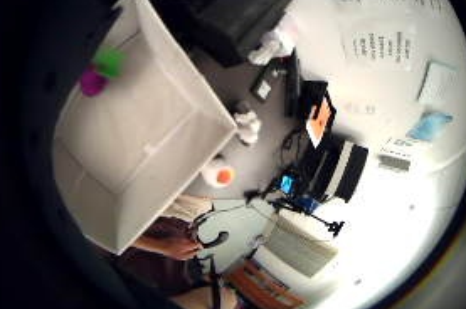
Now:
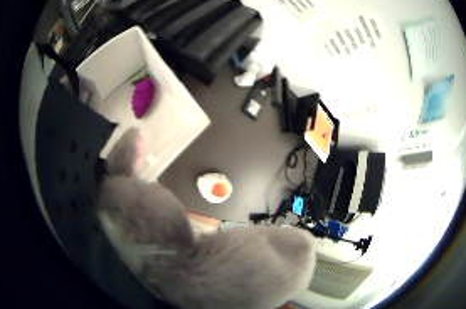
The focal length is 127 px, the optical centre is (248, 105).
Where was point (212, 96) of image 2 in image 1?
[222, 72]
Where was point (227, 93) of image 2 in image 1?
[238, 69]
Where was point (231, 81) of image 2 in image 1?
[243, 55]
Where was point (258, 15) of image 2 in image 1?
out of view
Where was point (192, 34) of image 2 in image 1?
out of view
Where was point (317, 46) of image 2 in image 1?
[345, 39]
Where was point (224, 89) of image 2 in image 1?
[235, 65]
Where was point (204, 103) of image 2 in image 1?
[212, 80]
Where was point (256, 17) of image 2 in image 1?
out of view
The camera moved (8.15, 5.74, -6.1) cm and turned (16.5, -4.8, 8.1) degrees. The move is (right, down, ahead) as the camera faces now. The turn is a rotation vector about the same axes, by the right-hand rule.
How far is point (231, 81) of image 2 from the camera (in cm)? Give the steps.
In image 1: (243, 55)
Lens distortion: small
Without the rotation = (243, 55) rotated by (-16.5, 4.8, -8.1) degrees = (250, 94)
Parallax in x = 250 - 231 = 19 px
Pixels from centre = 250 - 248 = 2 px
Depth = (focal length * move right - pixels from centre * move ahead) / parallax = (127 * 8.15 - 2 * (-6.1)) / 19 = (1035.05 - (-12.2)) / 19 = 1047.25 / 19 = 55.1 cm
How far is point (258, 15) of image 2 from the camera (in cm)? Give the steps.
In image 1: out of view, so can't triangulate
Depth by eye ~ 44.3 cm
